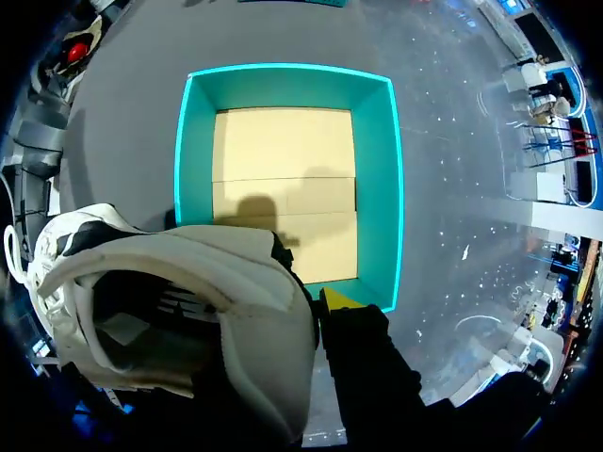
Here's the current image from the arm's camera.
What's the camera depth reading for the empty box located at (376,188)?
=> It's 12 inches away.
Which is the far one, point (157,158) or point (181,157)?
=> Point (157,158) is the more distant one.
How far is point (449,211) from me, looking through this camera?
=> Depth: 18 inches.
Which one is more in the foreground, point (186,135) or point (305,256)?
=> Point (186,135) is nearer the lens.
